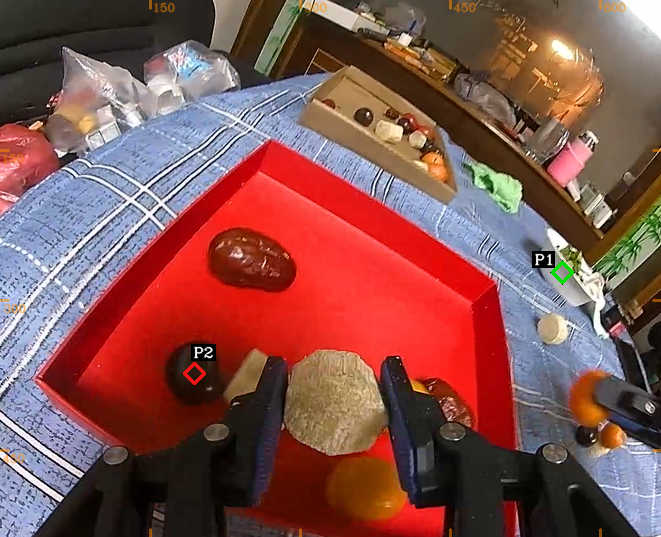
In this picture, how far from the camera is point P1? about 17.0 inches
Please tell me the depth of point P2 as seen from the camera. about 5.1 inches
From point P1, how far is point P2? about 20.0 inches
